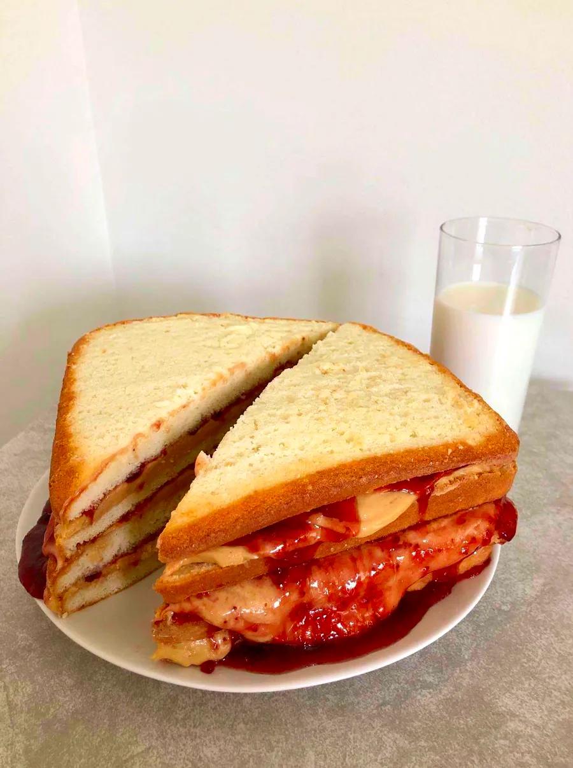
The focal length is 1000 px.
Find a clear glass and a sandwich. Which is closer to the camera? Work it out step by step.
Clear glass: at (491, 304), depth ≈ 64.9 cm
Sandwich: at (334, 504), depth ≈ 50.6 cm
Depths: 50.6 < 64.9
Closer: sandwich
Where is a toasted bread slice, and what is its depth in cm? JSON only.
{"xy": [337, 437], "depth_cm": 53.0}
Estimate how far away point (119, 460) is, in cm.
53.8
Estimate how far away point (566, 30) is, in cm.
64.7
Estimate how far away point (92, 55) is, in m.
0.800
